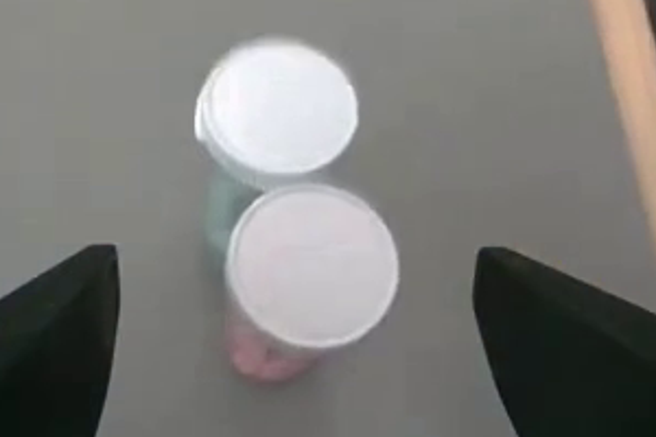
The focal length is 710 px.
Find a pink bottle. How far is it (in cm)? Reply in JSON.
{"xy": [309, 280], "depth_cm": 10.5}
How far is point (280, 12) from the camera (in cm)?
19.9
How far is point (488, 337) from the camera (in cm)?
10.2
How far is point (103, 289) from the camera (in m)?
0.097
